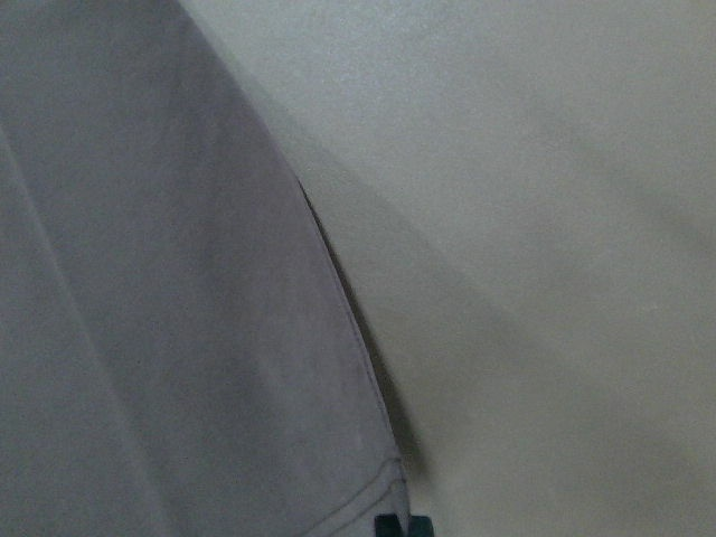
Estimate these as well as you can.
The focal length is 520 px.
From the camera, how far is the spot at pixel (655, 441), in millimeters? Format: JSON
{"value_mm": 179}
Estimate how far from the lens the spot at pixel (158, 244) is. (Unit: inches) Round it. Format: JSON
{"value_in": 9}
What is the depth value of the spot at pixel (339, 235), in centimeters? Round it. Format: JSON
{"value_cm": 22}
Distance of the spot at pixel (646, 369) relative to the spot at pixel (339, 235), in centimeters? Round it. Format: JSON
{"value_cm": 13}
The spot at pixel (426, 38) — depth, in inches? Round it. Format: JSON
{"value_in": 9}
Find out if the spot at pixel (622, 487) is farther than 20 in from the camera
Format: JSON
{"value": false}
